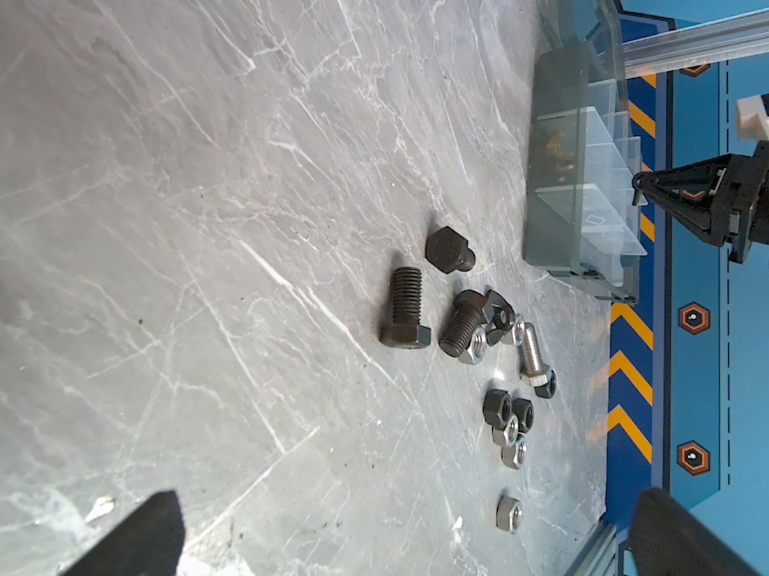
The estimated depth of the silver bolt near column 533, row 353 from the camera is 406 mm.
The silver bolt near column 533, row 353 lies to the gripper's right.
